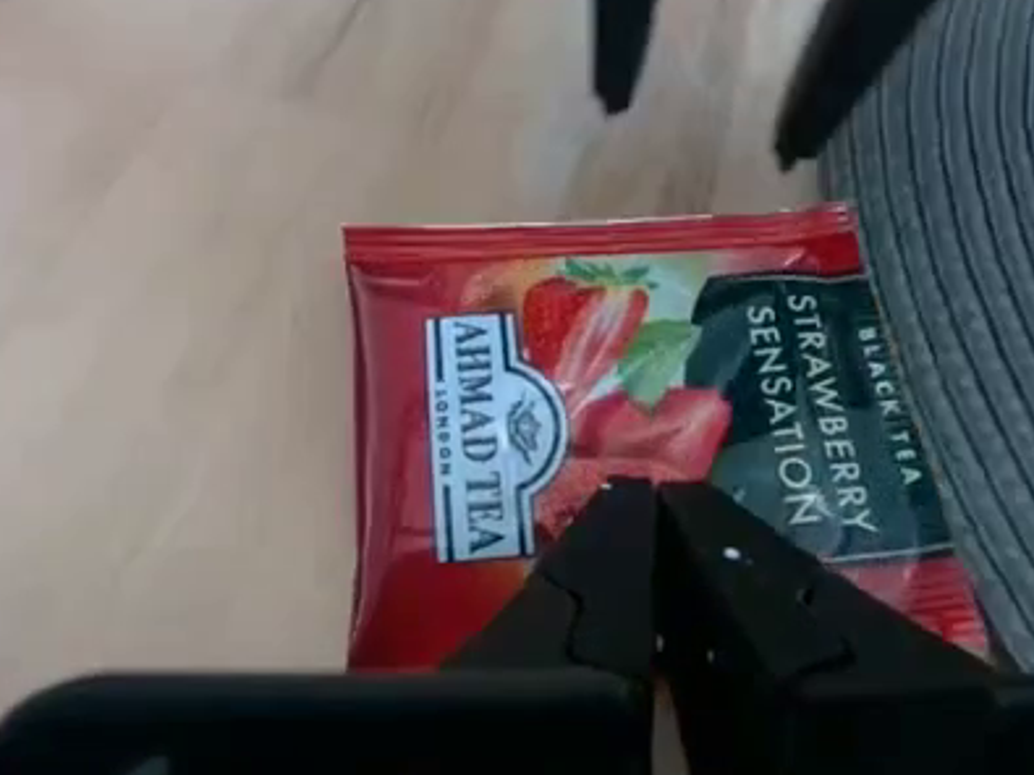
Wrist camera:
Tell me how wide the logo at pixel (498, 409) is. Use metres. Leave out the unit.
0.017

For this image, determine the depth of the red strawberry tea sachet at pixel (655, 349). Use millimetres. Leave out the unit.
116

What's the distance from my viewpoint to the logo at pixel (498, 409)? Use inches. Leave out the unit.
4.3

